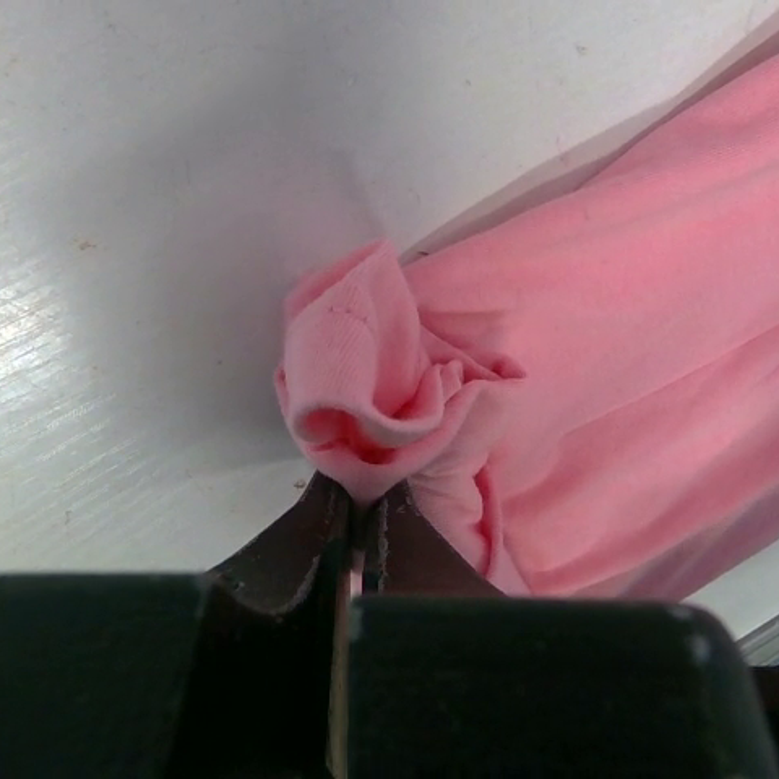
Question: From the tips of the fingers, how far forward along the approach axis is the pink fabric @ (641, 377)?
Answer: Around 0.034 m forward.

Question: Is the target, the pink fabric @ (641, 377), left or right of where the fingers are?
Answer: right

